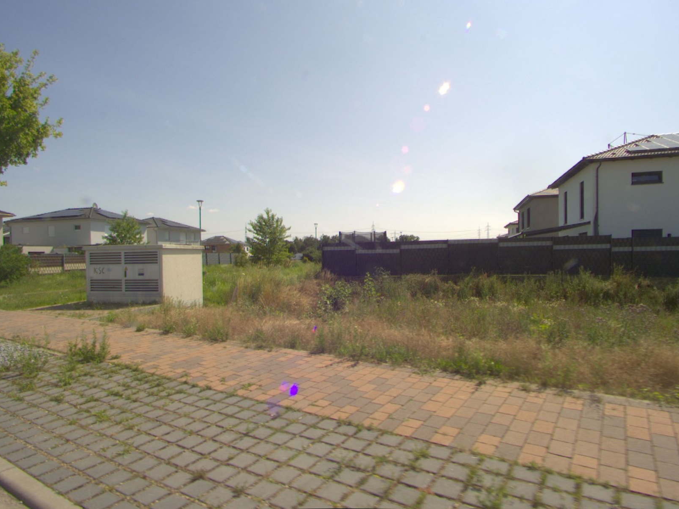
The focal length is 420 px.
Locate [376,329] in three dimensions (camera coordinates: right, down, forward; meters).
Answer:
(0.66, 1.27, 7.29)

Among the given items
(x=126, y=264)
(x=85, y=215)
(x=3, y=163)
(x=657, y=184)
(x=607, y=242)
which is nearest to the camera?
(x=3, y=163)

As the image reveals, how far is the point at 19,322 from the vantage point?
942cm

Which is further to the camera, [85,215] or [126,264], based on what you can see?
[85,215]

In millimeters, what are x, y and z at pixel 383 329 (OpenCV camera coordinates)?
(734, 1211, 6912)

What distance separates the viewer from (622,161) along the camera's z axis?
22.7m

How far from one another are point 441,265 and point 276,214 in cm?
1445

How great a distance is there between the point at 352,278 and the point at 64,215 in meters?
43.1

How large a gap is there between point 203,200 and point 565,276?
23.9 metres

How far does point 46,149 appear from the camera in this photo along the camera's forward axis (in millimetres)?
7136

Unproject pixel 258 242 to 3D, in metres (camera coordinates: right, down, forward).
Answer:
(-6.14, -0.84, 31.51)

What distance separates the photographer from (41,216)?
50.4 meters

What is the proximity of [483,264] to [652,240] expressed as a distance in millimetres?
7522

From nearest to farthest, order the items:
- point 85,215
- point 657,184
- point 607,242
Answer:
point 607,242 → point 657,184 → point 85,215

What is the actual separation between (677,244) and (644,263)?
1512 mm

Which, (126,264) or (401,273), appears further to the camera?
(401,273)

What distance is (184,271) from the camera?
13239 millimetres

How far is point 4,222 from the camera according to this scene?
41.3m

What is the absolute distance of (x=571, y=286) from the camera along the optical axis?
722 inches

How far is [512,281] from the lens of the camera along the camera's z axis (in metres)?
20.0

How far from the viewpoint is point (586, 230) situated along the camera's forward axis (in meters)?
24.4

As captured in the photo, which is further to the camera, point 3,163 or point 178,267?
point 178,267

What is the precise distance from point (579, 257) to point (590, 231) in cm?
471
